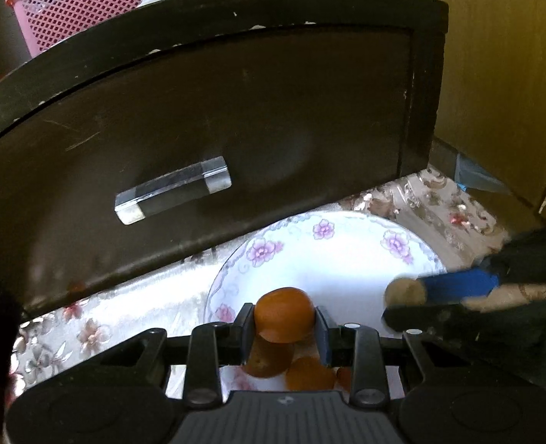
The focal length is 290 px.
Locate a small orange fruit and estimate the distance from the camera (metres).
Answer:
(308, 373), 0.154 metres

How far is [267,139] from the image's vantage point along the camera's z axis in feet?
0.73

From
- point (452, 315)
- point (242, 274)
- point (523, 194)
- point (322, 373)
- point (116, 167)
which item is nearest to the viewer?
point (452, 315)

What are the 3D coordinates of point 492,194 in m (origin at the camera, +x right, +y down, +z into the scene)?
(0.601, -0.089, 0.618)

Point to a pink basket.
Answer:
[71, 11]

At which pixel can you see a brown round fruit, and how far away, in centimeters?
(405, 292), 14.4 centimeters

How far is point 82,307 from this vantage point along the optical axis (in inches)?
9.09

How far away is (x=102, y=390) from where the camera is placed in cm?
5.1

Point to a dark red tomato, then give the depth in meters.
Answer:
(268, 357), 0.158 meters

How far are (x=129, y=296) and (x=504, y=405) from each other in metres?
0.28

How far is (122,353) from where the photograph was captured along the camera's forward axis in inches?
2.87

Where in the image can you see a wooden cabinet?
[514, 73]

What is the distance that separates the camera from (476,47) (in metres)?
0.48

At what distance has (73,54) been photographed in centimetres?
12.5

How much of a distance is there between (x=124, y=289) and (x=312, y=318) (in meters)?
0.19

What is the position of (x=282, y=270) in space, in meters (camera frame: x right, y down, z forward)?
(0.008, 0.040, 0.234)

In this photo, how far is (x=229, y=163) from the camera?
0.732ft

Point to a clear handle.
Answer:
(173, 194)

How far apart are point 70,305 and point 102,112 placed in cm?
19.6

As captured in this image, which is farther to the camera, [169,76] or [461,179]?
[461,179]

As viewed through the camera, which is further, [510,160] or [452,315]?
[510,160]

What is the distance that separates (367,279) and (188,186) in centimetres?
15.7

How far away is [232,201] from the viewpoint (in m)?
0.25
